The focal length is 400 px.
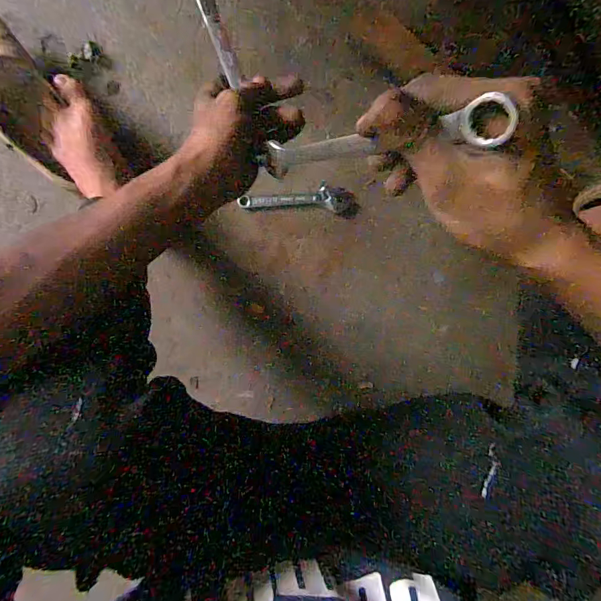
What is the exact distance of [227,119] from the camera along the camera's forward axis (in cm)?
28.9

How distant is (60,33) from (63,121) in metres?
0.16

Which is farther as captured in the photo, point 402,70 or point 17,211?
point 17,211

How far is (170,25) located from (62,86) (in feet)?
0.58

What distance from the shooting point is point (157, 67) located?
1.825 feet

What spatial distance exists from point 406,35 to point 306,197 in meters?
0.22

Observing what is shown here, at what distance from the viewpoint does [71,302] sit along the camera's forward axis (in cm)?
26.0

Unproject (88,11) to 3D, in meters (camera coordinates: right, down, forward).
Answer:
(-0.286, -0.392, 0.545)

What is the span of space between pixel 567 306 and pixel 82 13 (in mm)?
676

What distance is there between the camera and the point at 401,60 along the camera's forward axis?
429 millimetres

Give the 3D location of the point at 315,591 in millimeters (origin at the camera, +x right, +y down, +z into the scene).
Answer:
(10, 197, 272)

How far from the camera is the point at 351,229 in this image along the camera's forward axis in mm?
565

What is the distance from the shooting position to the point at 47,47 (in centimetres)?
53.2

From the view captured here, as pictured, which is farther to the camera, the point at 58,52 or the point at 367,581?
the point at 58,52

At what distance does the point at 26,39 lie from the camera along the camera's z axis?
1.724 ft

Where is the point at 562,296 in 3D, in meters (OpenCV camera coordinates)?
(0.195, -0.003, 0.299)

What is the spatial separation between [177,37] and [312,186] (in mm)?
277

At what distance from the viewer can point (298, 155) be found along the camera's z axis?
0.54m

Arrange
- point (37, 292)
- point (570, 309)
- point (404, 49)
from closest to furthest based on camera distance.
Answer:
point (37, 292)
point (570, 309)
point (404, 49)

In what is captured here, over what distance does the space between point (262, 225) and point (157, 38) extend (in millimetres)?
293

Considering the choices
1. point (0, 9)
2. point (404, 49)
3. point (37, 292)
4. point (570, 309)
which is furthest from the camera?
point (0, 9)

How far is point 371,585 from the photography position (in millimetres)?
306
